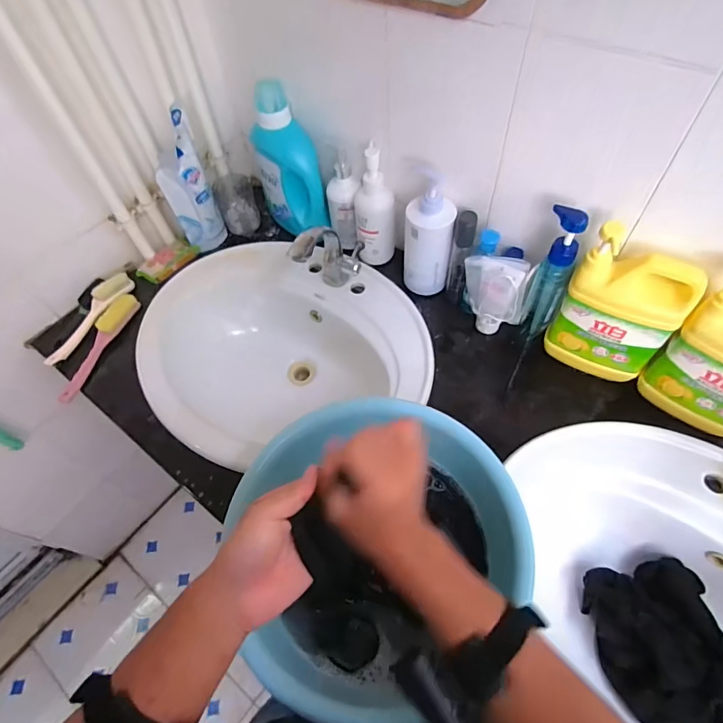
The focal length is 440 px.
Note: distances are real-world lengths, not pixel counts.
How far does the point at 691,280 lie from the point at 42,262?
102.0cm

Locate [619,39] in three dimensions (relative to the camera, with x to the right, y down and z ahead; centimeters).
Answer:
(27.1, -33.9, 46.5)

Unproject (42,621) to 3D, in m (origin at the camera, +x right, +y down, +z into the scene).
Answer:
(-0.898, 0.732, 1.247)

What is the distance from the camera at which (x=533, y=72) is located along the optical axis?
52.7 cm

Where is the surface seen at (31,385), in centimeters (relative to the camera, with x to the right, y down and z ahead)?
(-64.1, 4.6, 86.1)

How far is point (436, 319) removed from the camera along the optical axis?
0.80 m

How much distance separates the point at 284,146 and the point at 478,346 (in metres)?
0.50

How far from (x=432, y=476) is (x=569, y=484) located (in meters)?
0.25

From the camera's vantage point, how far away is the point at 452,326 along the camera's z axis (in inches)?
31.50

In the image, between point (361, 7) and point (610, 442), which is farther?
point (610, 442)

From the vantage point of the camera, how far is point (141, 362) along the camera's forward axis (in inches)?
30.38

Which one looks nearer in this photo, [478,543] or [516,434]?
[478,543]

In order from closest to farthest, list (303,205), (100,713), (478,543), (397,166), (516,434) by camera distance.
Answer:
(100,713), (478,543), (516,434), (397,166), (303,205)

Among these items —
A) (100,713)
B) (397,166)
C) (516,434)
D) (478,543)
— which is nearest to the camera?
(100,713)

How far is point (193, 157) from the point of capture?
815mm

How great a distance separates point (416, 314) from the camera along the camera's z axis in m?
0.79

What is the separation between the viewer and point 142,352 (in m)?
0.78

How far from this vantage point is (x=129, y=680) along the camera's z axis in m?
0.30

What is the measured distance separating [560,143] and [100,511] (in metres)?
1.37

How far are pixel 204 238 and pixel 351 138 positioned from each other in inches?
14.22

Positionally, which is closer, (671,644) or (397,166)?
(671,644)

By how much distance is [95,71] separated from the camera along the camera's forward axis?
681 millimetres

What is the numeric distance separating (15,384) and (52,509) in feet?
1.47
